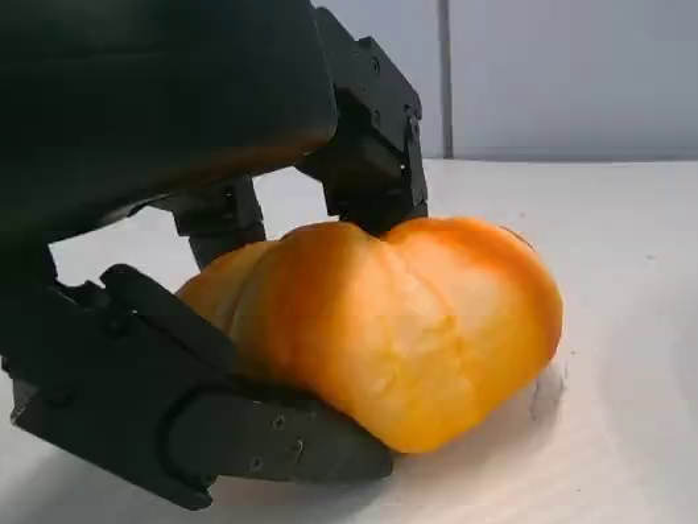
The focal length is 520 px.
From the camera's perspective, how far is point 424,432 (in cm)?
12.1

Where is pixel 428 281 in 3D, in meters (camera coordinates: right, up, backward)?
(0.019, -0.005, -0.123)

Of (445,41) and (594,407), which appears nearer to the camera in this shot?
(594,407)

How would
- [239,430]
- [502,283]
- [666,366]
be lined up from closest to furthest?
[239,430]
[502,283]
[666,366]

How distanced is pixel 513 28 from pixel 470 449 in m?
0.369

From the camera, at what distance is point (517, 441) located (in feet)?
0.488

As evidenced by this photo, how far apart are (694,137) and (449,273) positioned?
15.44 inches

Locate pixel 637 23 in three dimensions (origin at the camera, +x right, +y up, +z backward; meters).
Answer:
(0.213, 0.177, -0.386)

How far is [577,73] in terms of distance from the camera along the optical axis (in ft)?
1.359

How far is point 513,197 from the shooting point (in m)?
0.383

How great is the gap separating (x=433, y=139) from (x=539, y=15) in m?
0.129

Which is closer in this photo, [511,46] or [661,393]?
[661,393]

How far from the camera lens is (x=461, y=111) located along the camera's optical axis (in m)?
0.456

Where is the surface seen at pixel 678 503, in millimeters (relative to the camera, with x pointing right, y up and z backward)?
(80, -59, -124)

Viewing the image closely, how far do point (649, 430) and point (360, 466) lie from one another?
88 millimetres

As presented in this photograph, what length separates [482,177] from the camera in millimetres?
438

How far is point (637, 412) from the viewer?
15.7cm

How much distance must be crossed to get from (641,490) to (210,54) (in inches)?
5.47

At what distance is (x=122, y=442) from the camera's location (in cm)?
8.1

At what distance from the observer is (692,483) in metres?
0.129

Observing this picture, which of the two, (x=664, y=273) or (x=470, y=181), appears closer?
(x=664, y=273)

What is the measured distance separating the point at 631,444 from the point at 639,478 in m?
0.014

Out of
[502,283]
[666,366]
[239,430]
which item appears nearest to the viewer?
[239,430]
